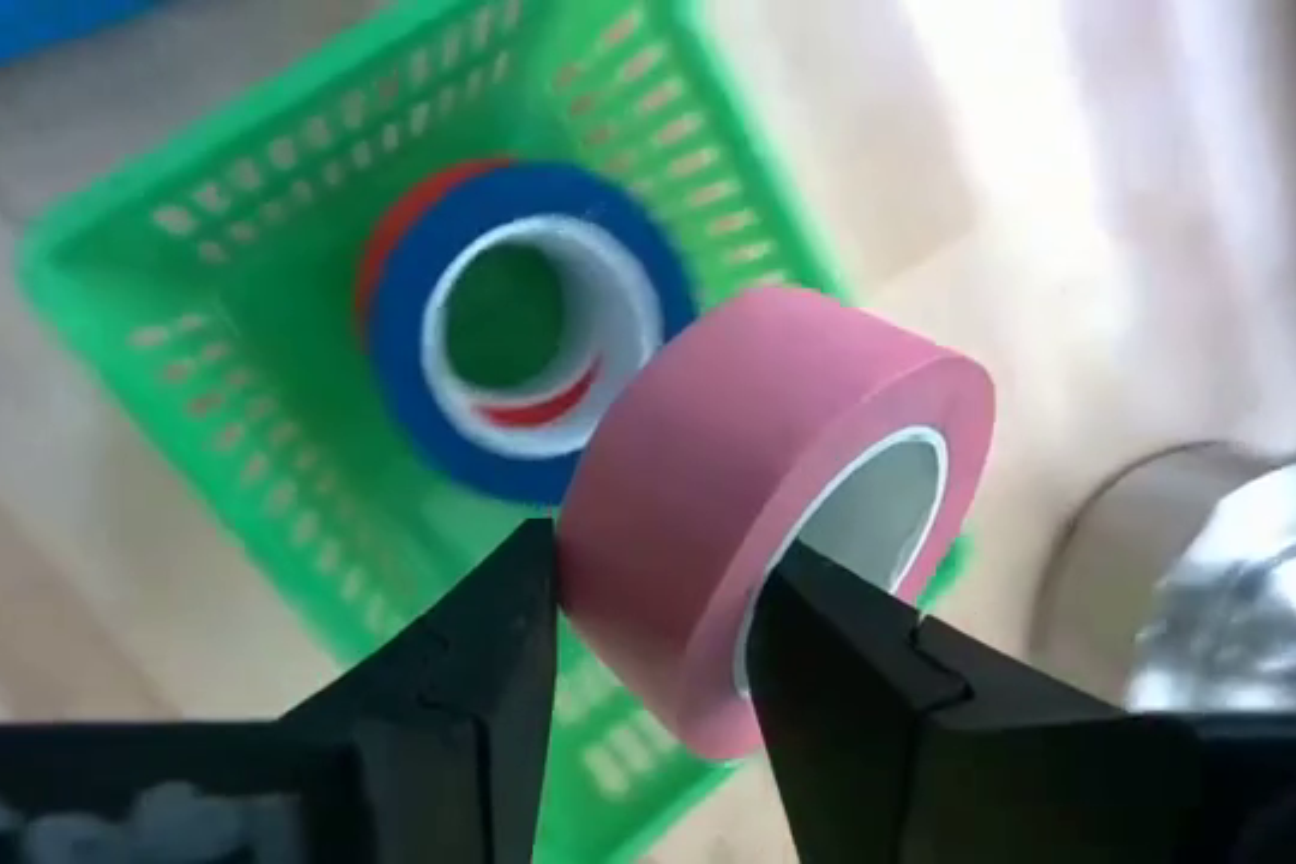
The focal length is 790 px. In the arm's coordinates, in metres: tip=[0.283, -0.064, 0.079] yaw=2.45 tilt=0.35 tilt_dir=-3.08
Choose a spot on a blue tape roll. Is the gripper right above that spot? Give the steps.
Blue tape roll: at (519, 325)
Spot straight below the gripper: (663, 561)
Gap right in the image ≈ -0.005 m
Gap up in the image ≈ 0.032 m
Image right, in the arm's axes = (cos(yaw), sin(yaw)) = (cos(2.45), sin(2.45)) = (-0.770, 0.638)
Image up, in the arm's axes = (-sin(yaw), cos(yaw)) = (-0.638, -0.770)
Move = gap right × image right + gap up × image up = -0.005 × (-0.770, 0.638) + 0.032 × (-0.638, -0.770) = (-0.017, -0.028) m
Target = tip + move = (0.283, -0.064) + (-0.017, -0.028) = (0.266, -0.092) m
Length of the move = √((-0.017)² + (-0.028)²) = 0.033 m
Lined up (within 0.02 m)? 0.033 ≥ 0.02, so no
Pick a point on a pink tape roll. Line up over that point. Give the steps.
Pink tape roll: at (778, 493)
Spot straight below the gripper: (663, 561)
Gap right in the image ≈ 0.001 m
Gap up in the image ≈ 0.015 m
Image right, in the arm's axes = (cos(yaw), sin(yaw)) = (cos(2.45), sin(2.45)) = (-0.770, 0.638)
Image up, in the arm's axes = (-sin(yaw), cos(yaw)) = (-0.638, -0.770)
Move = gap right × image right + gap up × image up = 0.001 × (-0.770, 0.638) + 0.015 × (-0.638, -0.770) = (-0.010, -0.011) m
Target = tip + move = (0.283, -0.064) + (-0.010, -0.011) = (0.273, -0.075) m
Length of the move = √((-0.010)² + (-0.011)²) = 0.015 m
Lined up already (within 0.02 m)? 0.015 < 0.02, so yes
